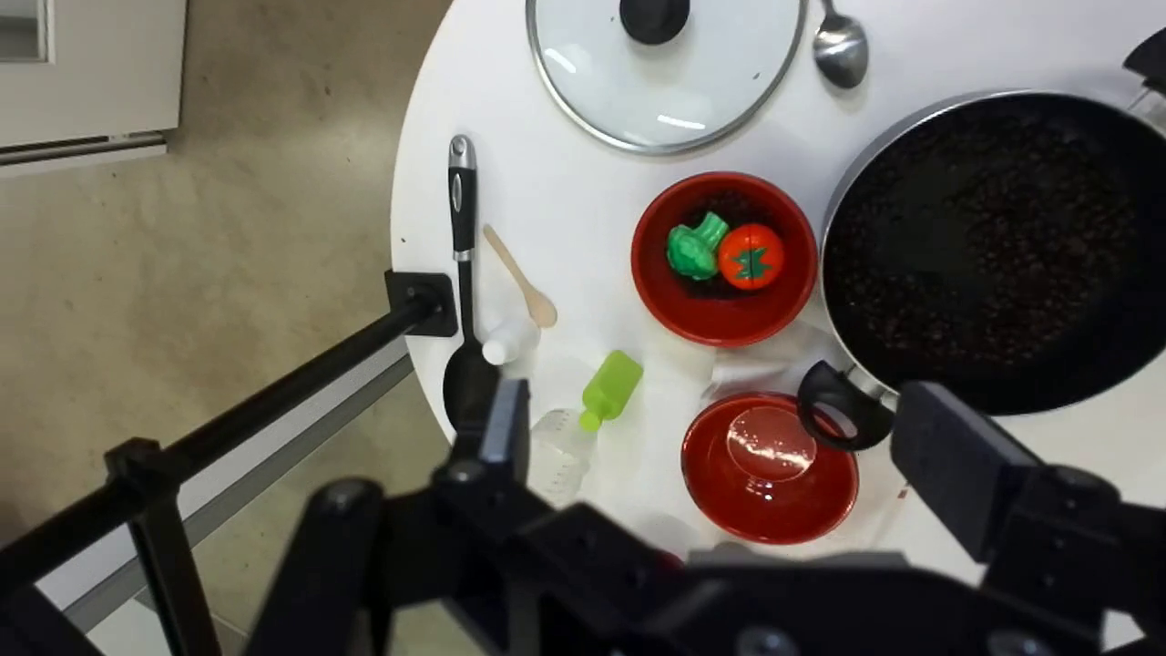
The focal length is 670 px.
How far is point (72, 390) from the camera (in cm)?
234.6
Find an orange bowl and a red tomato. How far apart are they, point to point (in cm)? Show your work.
Orange bowl: at (729, 326), depth ≈ 63.3 cm
Red tomato: at (751, 255), depth ≈ 58.6 cm
Offset across the image ≈ 6.3 cm
Depth offset = 63.3 - 58.6 = 4.7 cm
Distance = sqrt(offset across the image^2 + depth offset^2) = sqrt(6.3^2 + 4.7^2) = 7.9 cm
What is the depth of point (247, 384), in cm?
204.0
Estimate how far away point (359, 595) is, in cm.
8.7
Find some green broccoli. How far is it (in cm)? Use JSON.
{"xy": [694, 250], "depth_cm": 61.1}
